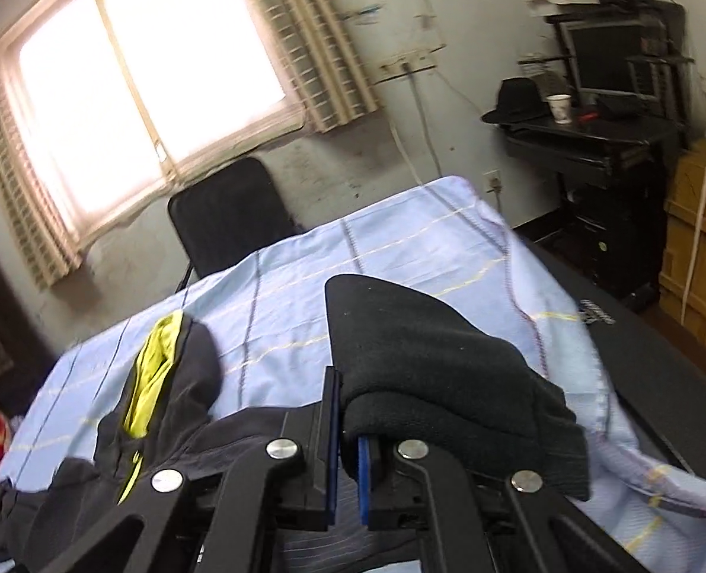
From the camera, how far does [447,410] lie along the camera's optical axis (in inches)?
4.03

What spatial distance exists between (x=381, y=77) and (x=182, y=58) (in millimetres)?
749

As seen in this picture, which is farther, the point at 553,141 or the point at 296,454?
the point at 553,141

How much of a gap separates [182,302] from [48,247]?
975mm

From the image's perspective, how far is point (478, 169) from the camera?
1402 mm

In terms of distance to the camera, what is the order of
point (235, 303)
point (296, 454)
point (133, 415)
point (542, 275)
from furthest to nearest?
1. point (235, 303)
2. point (133, 415)
3. point (542, 275)
4. point (296, 454)

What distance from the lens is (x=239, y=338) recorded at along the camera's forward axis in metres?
0.449

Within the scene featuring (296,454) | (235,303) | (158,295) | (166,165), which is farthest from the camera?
(158,295)

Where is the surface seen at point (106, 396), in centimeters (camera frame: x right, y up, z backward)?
(-35.9, -16.1, -42.9)

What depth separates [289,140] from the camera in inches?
49.27

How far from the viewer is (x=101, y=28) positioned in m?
0.899

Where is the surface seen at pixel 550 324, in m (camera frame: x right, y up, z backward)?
(0.152, -0.029, -0.250)

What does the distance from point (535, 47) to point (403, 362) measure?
1.687 metres

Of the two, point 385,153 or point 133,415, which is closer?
point 133,415

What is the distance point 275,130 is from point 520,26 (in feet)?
3.697

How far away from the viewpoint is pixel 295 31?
94.3 centimetres

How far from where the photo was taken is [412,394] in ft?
0.339

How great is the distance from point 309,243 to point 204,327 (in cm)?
22.9

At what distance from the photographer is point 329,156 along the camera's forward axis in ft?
4.259

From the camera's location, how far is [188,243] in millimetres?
1285

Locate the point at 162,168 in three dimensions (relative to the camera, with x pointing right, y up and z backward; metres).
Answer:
(-0.704, 0.440, -1.177)

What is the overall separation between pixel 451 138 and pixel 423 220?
38.30 inches

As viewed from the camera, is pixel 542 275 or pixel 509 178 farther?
pixel 509 178
